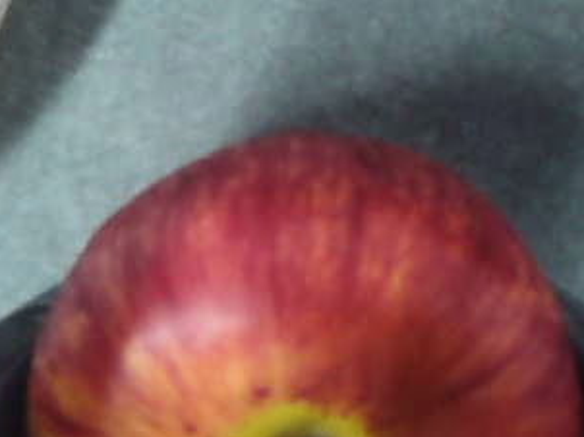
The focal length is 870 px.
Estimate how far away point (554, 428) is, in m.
0.092
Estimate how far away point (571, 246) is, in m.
0.148
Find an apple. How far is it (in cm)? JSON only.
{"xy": [310, 335], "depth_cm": 8.6}
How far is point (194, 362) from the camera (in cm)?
8.6
